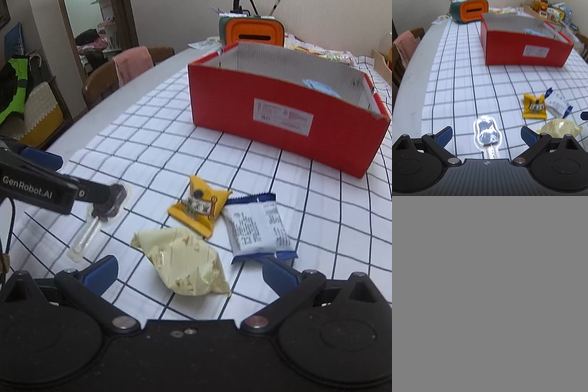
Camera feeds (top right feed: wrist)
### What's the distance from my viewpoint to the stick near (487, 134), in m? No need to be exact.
0.20 m.

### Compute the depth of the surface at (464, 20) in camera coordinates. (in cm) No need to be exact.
50 cm.

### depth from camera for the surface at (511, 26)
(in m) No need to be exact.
0.40 m.

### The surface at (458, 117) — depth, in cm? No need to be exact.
22 cm.

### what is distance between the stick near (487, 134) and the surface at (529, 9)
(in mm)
1065 mm.

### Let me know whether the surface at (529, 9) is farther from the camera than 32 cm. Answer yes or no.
Yes.

